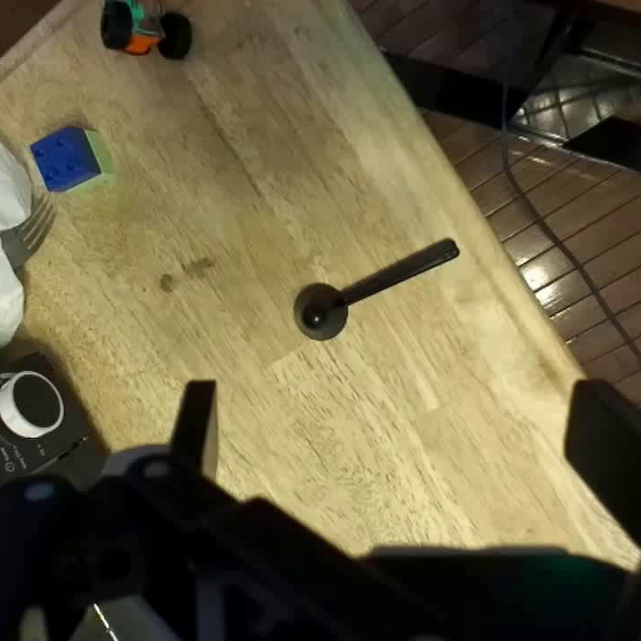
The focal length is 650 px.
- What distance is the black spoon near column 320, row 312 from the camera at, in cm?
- around 41.8 centimeters
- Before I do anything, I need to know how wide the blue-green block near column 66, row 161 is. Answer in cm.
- around 4.8 centimeters
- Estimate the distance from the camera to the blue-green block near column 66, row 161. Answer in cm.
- around 41.7 centimeters
